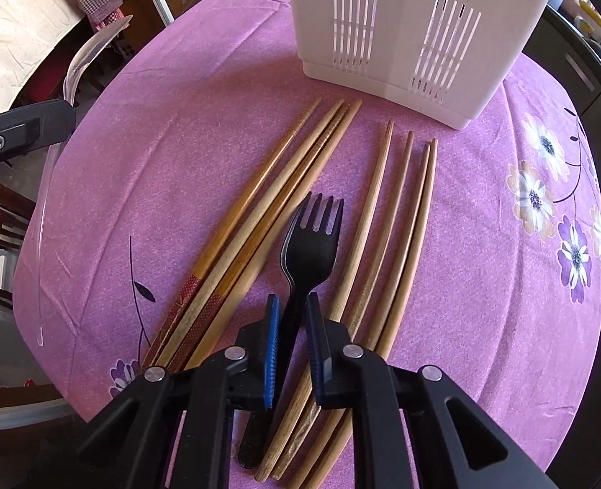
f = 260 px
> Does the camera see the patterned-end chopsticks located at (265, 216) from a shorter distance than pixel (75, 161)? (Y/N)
Y
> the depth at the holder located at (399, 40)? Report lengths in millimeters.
105 millimeters
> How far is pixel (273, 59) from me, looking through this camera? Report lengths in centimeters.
17.9 centimeters
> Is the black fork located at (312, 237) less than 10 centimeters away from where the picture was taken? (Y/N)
N
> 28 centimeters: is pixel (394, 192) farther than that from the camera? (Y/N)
N
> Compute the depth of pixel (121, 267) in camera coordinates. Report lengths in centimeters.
14.2 centimeters
